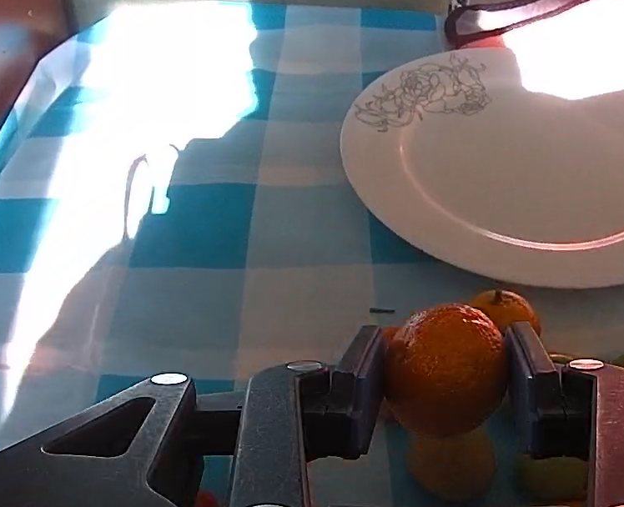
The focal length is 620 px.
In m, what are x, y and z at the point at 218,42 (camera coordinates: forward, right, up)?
(0.422, -0.071, 0.146)

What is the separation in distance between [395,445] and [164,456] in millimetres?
146

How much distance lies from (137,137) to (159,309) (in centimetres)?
13.2

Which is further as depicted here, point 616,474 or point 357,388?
point 357,388

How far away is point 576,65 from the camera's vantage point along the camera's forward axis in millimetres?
358

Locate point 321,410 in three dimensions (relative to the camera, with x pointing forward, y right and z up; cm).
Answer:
(10.3, 0.1, -2.6)

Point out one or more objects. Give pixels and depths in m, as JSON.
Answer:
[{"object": "empty white plate", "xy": [533, 179], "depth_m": 0.295}, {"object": "orange mandarin", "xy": [445, 367], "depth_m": 0.129}]

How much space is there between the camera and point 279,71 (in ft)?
1.289

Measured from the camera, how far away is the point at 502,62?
36.5cm

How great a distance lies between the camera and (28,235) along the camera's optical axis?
304mm

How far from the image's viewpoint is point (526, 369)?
0.358 feet

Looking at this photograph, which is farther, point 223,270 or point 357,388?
point 223,270

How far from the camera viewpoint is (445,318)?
0.136m

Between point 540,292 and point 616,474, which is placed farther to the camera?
point 540,292

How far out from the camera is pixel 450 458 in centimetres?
18.8

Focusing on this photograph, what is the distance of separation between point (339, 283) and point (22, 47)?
0.960 feet

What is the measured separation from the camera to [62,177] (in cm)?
33.5

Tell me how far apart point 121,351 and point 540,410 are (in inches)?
7.56
